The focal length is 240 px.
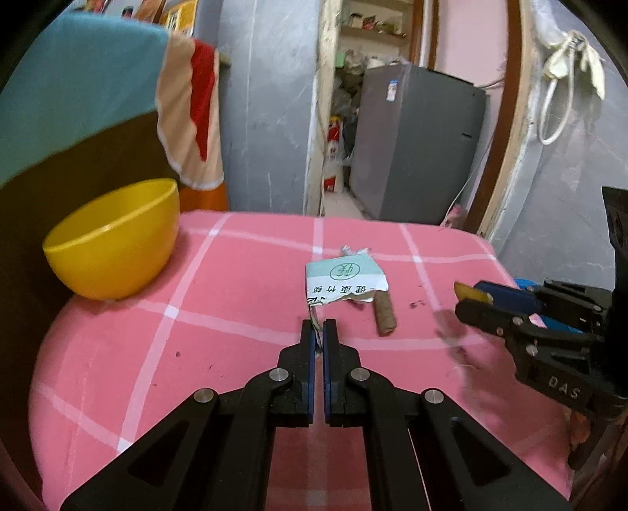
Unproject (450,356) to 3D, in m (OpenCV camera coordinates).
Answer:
(0.099, 0.067, 0.147)

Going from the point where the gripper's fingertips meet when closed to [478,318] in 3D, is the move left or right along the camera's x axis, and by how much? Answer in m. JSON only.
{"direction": "right", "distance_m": 0.103}

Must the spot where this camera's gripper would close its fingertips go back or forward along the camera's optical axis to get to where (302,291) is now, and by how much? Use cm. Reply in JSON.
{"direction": "forward", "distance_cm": 5.9}

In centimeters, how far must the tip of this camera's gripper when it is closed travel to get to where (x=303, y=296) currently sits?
5.6

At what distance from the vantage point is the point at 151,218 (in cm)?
13.1

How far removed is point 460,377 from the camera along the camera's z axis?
0.432 ft

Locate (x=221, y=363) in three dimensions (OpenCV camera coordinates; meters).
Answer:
(-0.057, 0.060, 0.129)

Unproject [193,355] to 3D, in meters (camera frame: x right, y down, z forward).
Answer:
(-0.075, 0.056, 0.129)

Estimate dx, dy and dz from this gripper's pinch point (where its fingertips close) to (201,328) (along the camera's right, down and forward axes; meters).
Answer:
(-0.076, 0.008, 0.014)

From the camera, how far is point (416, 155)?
0.921 metres

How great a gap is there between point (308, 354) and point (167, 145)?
336 millimetres

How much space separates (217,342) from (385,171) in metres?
1.055

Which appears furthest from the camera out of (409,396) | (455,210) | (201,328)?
(455,210)

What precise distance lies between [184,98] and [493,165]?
38.51 inches

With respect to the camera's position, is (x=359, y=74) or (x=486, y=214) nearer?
(x=486, y=214)

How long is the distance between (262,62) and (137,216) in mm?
516

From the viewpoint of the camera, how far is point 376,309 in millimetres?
174

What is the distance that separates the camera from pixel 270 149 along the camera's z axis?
1.796 ft

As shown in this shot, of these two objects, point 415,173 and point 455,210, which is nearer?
point 415,173

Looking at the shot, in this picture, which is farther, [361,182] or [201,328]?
[361,182]

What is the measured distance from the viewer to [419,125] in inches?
32.65

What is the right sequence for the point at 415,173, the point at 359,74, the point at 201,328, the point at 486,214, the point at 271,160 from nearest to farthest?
1. the point at 201,328
2. the point at 271,160
3. the point at 486,214
4. the point at 415,173
5. the point at 359,74

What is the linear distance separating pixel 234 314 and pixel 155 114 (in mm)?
270

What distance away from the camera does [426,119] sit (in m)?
0.809

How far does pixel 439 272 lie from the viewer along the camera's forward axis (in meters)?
0.221

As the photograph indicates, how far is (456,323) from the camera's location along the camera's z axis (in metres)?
0.172

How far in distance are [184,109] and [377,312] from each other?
369 mm
